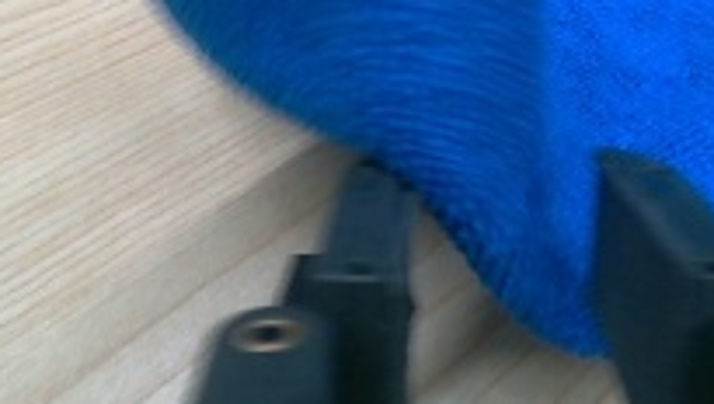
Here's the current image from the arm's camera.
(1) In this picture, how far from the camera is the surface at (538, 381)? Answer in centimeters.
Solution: Its depth is about 12.8cm.
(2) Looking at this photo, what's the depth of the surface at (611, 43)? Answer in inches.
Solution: Estimated at 5.9in.
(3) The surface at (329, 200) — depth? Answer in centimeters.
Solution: The surface at (329, 200) sits about 14.8cm away.
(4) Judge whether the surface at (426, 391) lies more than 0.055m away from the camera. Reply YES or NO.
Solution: YES
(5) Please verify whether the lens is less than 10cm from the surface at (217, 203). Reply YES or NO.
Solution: NO
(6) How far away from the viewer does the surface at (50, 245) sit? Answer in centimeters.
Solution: The depth is 14.8cm.
